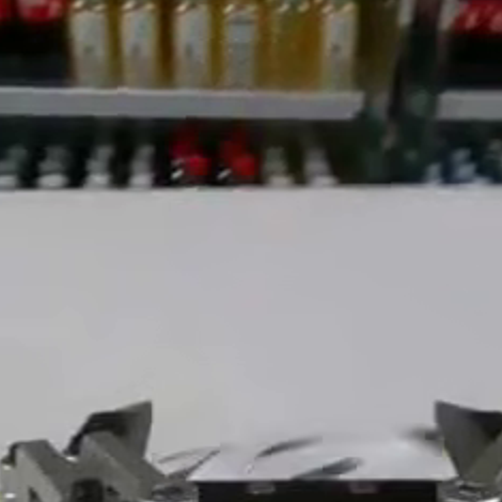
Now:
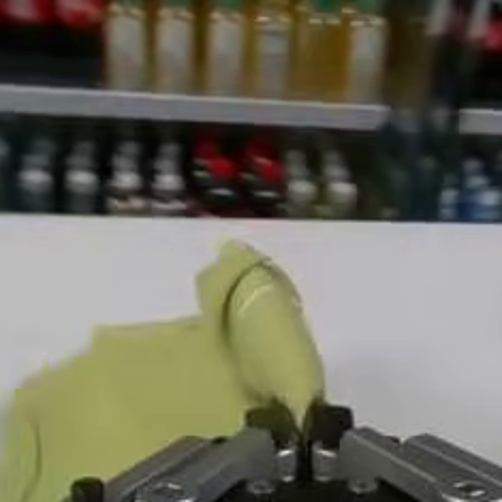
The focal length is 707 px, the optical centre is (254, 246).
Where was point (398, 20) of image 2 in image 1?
[369, 4]
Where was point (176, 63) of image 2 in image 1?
[142, 56]
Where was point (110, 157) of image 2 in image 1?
[84, 162]
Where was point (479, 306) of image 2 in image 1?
[439, 266]
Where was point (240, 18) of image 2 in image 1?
[205, 7]
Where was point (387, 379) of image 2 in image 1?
[328, 339]
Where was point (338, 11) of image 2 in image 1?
out of view
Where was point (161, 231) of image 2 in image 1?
[96, 203]
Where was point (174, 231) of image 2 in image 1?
[110, 203]
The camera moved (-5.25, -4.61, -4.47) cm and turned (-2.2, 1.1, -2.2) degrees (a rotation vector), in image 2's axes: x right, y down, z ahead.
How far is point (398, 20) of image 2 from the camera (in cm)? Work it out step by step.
In image 1: (369, 4)
Lens distortion: small
Corrected for the turn = (369, 4) rotated by (2.2, -1.1, 2.2) degrees = (366, -22)
Parallax in y = -22 − 20 = -42 px
Pixels from centre = -22 − 246 = -268 px
Depth = (focal length × move down − pixels from centre × move ahead) / parallax = (707 × (-4.61) − (-268) × (-4.47)) / (-42) = (-3259.27 − 1197.96) / (-42) = -4457.23 / (-42) = 106.1 cm
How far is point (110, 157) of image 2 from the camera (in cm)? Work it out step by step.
In image 1: (84, 162)
Lens distortion: small
Corrected for the turn = (84, 162) rotated by (2.2, -1.1, 2.2) degrees = (73, 127)
Parallax in x = 73 − 110 = -37 px
Pixels from centre = 73 − 254 = -181 px
Depth = (focal length × move right − pixels from centre × move ahead) / parallax = (707 × (-5.25) − (-181) × (-4.47)) / (-37) = (-3711.75 − 809.07) / (-37) = -4520.82 / (-37) = 122.2 cm
